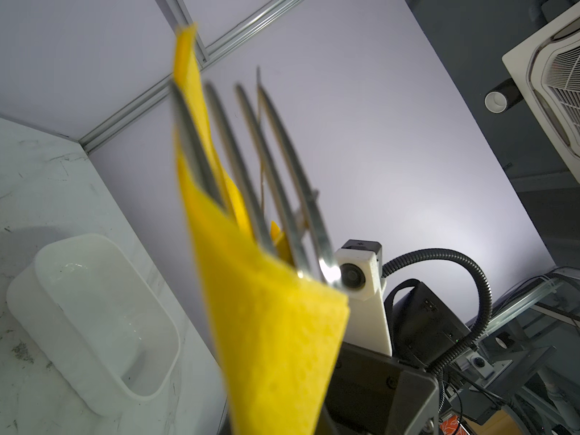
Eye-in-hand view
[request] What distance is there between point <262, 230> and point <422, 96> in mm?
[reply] 795 mm.
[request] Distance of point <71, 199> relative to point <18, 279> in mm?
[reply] 244 mm.
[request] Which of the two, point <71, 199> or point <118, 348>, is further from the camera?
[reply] Point <71, 199>.
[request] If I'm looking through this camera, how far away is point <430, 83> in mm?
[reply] 691 mm.
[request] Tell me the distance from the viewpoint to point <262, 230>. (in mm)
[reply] 66 mm.
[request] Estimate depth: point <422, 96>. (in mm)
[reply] 692 mm.
